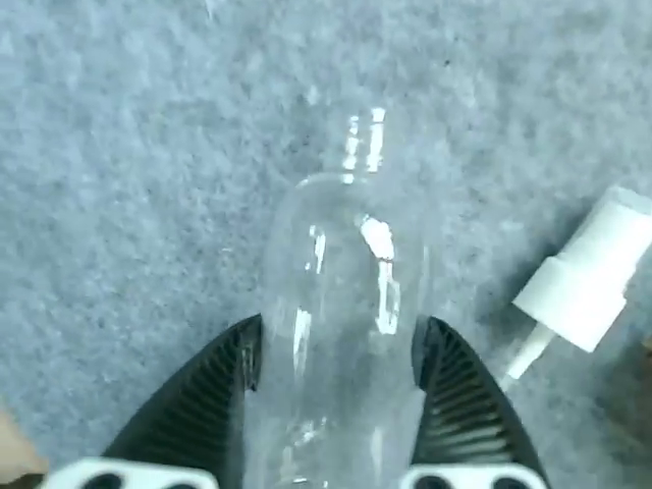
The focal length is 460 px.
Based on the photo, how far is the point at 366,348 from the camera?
12.9 centimetres

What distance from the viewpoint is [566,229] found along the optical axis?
12.9cm

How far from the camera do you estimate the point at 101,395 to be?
0.455 feet

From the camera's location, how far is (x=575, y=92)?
0.124 m

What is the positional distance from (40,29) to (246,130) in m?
0.062

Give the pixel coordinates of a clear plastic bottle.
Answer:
(341,233)

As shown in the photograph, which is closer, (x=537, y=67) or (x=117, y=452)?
(x=117, y=452)

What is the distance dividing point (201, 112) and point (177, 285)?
50mm

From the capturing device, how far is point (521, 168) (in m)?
0.127

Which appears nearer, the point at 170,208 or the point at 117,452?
the point at 117,452

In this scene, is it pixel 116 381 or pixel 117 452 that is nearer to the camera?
pixel 117 452

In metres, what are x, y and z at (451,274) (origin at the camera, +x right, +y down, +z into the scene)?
(0.033, 0.008, 0.131)

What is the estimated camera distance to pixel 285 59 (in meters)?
0.124

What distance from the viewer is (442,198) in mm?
128

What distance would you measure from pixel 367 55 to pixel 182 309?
88mm

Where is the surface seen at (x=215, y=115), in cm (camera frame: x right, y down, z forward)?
(-3.4, -3.6, 12.6)

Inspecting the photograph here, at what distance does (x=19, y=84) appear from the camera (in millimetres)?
126

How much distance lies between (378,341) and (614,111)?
0.090 metres
